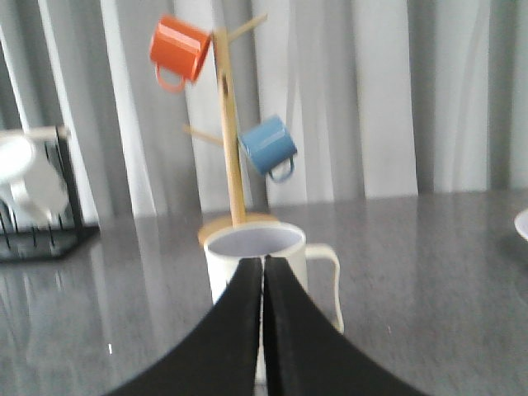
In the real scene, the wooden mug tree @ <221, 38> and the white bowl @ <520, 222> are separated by 44.3 cm, point to point.
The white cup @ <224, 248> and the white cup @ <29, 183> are 34.8 cm apart.
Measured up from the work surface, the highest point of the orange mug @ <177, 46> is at 31.2 cm.
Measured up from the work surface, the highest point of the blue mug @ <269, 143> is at 16.4 cm.
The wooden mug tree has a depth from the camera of 56.6 cm.
